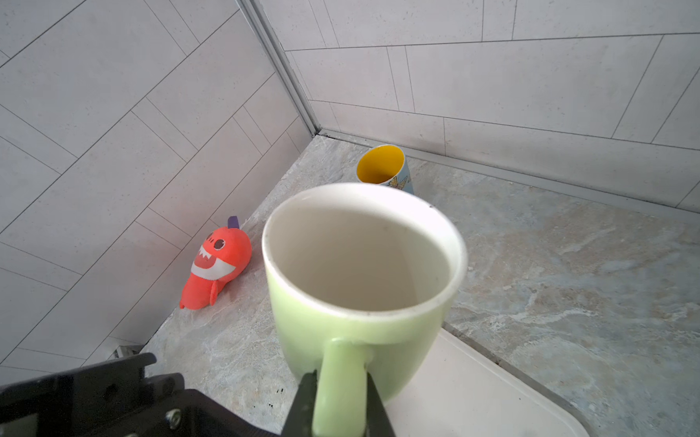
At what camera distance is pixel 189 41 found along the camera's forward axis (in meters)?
0.538

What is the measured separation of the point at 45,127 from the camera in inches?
16.73

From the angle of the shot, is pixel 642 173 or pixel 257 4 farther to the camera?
pixel 257 4

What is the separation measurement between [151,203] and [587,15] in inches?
29.60

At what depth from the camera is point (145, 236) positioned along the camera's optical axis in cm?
57.0

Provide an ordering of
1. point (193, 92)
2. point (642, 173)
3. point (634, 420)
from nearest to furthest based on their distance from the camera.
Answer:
point (634, 420), point (642, 173), point (193, 92)

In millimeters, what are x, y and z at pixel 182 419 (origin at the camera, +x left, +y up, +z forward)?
(72, -81, 105)

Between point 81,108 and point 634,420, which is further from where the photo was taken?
point 81,108

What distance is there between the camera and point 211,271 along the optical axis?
0.507 m

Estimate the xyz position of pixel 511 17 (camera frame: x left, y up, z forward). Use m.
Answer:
(-0.197, 0.228, 0.353)

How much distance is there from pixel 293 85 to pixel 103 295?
0.637 meters

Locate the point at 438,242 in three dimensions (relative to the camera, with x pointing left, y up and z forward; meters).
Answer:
(-0.038, -0.011, 0.116)

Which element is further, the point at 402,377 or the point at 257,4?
the point at 257,4

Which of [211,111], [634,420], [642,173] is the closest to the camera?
[634,420]

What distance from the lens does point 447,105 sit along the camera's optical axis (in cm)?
49.6

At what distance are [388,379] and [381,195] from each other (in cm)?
7.6

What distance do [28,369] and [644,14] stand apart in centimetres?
105.6

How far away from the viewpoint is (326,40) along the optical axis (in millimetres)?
555

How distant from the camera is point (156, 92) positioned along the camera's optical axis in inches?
20.54

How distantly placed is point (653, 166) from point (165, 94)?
804mm

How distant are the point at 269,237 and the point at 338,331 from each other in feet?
0.153

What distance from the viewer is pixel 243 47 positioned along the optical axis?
61.4 cm

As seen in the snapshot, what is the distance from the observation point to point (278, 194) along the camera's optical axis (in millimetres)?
682
